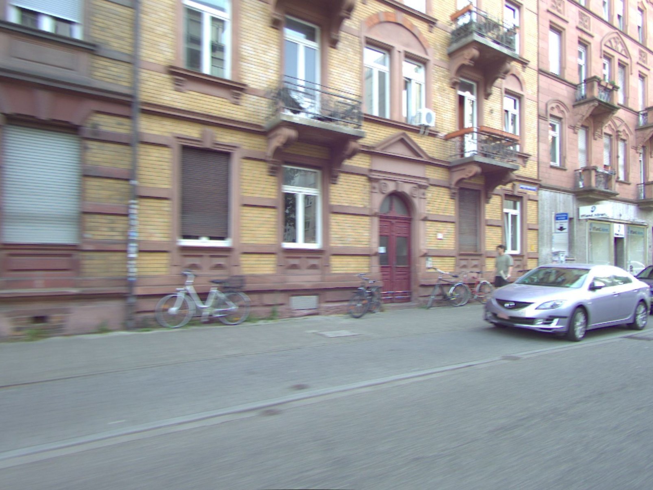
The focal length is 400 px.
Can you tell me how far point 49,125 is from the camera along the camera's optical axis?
739 centimetres

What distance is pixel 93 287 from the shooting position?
7385mm

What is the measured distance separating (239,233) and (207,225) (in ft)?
2.43

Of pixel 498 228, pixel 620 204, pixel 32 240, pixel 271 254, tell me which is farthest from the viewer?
pixel 620 204

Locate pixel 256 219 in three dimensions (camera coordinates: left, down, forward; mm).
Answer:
(1656, -574, 9481)

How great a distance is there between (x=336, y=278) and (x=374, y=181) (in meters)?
2.95

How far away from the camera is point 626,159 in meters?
20.7

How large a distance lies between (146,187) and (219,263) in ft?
7.19

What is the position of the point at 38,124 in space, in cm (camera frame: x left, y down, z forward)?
(534, -215, 724)

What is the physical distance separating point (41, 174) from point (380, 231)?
8.46m

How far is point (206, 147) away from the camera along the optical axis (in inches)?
352

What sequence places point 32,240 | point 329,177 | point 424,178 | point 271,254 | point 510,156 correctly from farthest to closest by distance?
point 510,156
point 424,178
point 329,177
point 271,254
point 32,240

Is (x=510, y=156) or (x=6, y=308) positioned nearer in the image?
(x=6, y=308)

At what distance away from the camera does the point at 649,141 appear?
2183cm

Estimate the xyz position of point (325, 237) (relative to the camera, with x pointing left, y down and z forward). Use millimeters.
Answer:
(38, -184, 10548)

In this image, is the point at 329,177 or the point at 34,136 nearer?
the point at 34,136

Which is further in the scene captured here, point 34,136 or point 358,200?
point 358,200

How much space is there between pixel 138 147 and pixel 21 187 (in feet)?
7.11

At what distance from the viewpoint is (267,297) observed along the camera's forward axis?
9498 millimetres

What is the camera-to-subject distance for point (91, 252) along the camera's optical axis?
24.7 ft

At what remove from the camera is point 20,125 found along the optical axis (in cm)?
716

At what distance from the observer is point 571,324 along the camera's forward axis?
7849 millimetres

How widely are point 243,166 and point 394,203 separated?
5.70 meters
